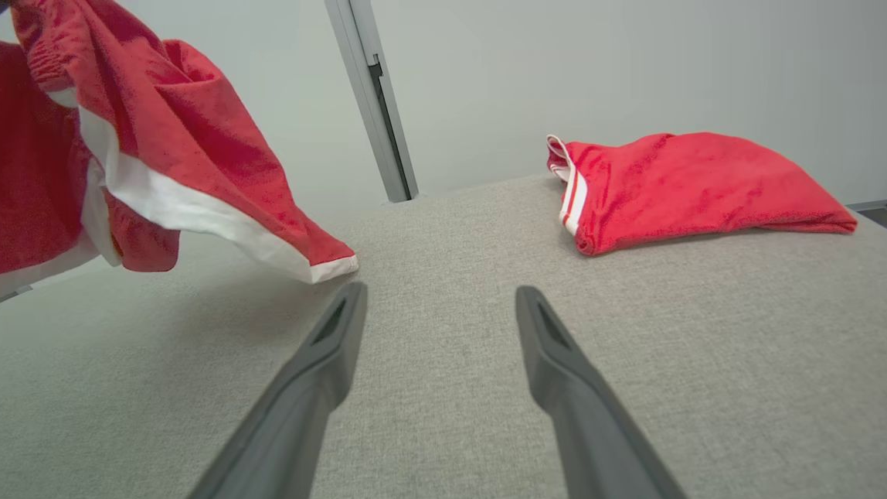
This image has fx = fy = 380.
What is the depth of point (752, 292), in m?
0.239
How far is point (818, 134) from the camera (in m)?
0.686
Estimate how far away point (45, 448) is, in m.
0.245
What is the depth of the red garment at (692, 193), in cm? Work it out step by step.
True size ≈ 20.3 cm
Opposite edges: (564, 195), (825, 191)
Apparent size = √((825 - 564)² + (195 - 191)²) = 261 px
Distance = focal length · true size / apparent size = 380 · 20.3 / 261 = 29.6 cm
